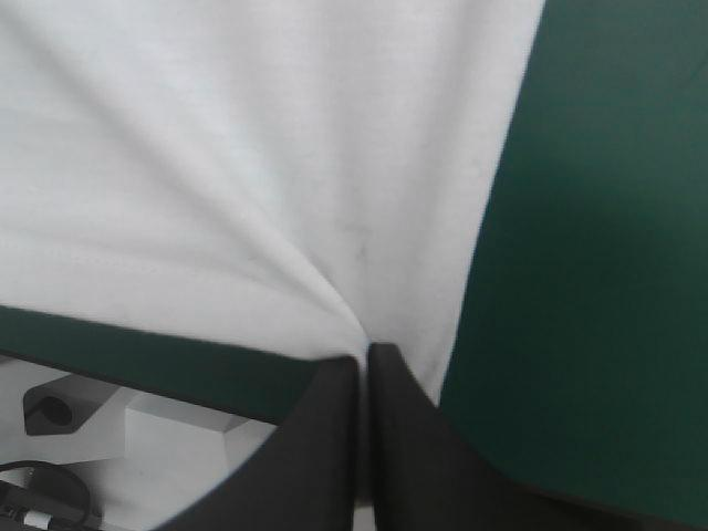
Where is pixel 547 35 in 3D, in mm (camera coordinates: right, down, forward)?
(38, -40, 109)

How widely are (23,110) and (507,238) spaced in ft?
0.391

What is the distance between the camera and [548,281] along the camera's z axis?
128mm

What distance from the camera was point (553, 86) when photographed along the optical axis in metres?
0.112

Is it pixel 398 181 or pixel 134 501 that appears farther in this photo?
pixel 134 501

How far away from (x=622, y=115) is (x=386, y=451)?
3.20 inches

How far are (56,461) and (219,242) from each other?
0.109m

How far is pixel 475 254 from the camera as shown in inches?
5.09

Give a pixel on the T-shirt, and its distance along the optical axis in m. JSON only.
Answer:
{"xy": [253, 144], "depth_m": 0.125}

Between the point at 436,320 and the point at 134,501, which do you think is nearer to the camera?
the point at 436,320

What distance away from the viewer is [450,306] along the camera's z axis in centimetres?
13.1

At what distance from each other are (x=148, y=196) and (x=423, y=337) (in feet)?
0.248

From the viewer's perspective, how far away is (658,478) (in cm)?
14.4

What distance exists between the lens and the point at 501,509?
6.3cm

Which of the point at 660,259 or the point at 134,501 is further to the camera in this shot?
the point at 134,501

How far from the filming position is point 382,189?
12.3 cm

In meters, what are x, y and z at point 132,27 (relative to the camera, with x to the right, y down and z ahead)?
(-0.048, -0.046, 0.120)

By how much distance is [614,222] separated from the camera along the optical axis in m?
0.120
